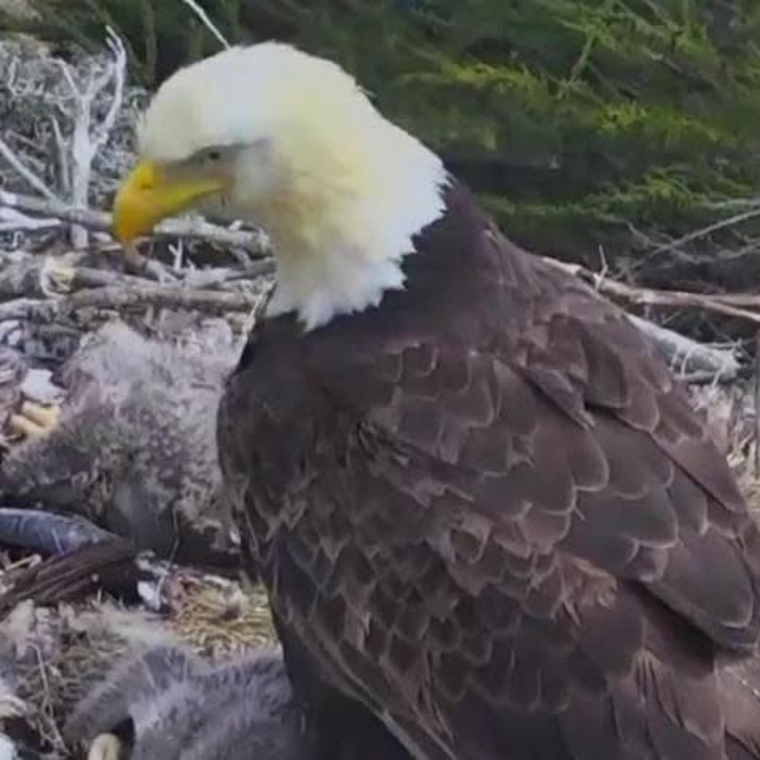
Not the length, the width: how wide is the gray downy chick at (137, 443)?
Answer:
0.4 feet.
